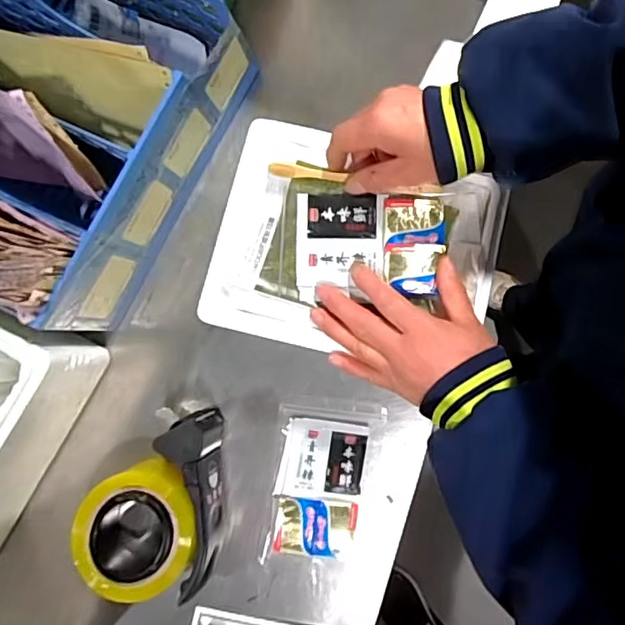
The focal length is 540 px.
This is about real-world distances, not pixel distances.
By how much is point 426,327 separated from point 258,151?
0.671 feet

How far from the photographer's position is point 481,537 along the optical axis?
0.34 metres

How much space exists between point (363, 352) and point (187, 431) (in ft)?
0.63

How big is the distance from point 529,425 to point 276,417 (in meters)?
0.29

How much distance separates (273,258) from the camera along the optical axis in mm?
446

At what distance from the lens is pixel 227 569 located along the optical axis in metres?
0.57

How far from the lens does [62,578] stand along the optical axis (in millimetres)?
618

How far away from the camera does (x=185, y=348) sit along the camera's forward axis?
585 mm

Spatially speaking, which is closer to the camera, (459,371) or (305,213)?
(459,371)

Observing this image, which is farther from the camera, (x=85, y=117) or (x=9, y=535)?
(x=9, y=535)

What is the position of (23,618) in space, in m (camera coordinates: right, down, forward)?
(-0.276, 0.293, 0.610)

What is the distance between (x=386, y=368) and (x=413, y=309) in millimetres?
52

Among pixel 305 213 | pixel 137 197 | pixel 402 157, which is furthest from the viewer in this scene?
pixel 137 197

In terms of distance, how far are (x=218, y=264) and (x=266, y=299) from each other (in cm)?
5.0

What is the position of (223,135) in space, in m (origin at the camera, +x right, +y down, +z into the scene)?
(-0.095, -0.193, 0.584)

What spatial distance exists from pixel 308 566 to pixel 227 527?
89 mm

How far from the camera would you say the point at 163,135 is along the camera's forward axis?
485 mm

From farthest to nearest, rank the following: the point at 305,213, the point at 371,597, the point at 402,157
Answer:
the point at 371,597 → the point at 305,213 → the point at 402,157

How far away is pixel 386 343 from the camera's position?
406mm

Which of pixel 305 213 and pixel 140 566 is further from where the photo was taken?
pixel 140 566

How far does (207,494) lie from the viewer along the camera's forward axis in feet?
1.75

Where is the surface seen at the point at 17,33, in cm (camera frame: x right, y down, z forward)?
(-24.3, -23.3, 45.9)

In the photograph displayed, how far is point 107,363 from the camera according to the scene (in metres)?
0.60
